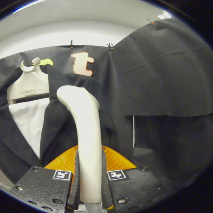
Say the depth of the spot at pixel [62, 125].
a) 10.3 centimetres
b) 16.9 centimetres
b
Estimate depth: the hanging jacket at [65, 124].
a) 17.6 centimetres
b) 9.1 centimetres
a
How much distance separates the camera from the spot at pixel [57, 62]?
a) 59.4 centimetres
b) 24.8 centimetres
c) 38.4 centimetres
a
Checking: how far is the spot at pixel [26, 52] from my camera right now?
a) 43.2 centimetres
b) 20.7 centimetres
a
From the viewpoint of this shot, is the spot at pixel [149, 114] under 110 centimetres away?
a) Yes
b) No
a
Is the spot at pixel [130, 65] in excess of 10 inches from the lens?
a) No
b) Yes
b
